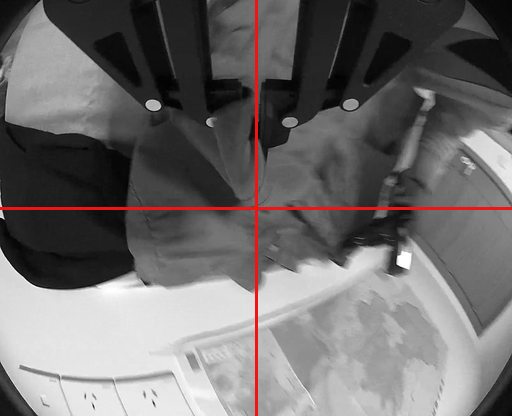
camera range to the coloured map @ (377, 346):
0.332 metres.
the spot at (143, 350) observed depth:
0.177 metres.
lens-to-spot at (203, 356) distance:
0.213 metres.
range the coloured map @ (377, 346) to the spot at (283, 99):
0.557 metres.
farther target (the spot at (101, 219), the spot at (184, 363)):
The spot at (184, 363).
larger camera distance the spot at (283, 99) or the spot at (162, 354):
The spot at (162, 354).
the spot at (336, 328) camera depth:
0.347 metres.
